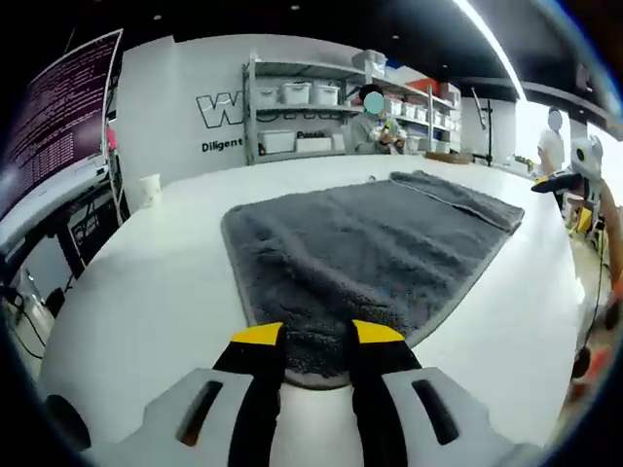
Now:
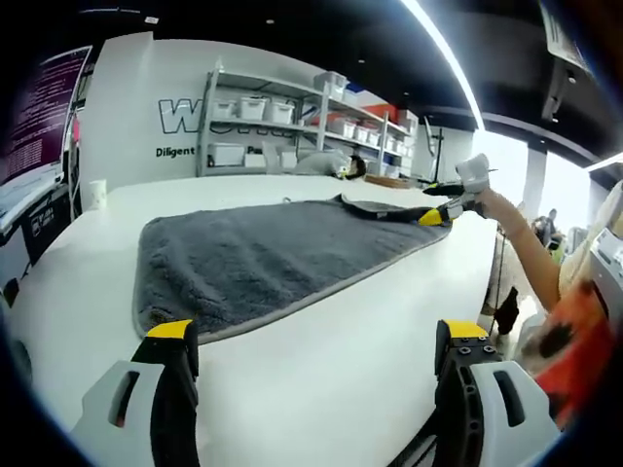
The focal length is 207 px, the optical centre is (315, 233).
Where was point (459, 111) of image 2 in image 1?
[499, 81]
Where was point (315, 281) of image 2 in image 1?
[464, 263]
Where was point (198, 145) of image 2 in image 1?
[245, 136]
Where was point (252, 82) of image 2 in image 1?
[291, 68]
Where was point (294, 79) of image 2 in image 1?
[333, 61]
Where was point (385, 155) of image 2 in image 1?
[434, 130]
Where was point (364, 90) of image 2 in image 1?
[403, 66]
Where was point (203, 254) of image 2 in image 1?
[327, 243]
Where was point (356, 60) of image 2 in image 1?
[391, 36]
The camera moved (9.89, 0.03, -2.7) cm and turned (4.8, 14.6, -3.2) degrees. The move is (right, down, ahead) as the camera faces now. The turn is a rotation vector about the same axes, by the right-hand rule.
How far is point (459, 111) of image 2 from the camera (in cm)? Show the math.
Same point in image 1: (499, 81)
Lens distortion: too large to triangulate
Depth ≈ 351.8 cm
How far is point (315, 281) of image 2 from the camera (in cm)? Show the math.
Same point in image 1: (464, 263)
Lens distortion: too large to triangulate
Depth ≈ 21.9 cm
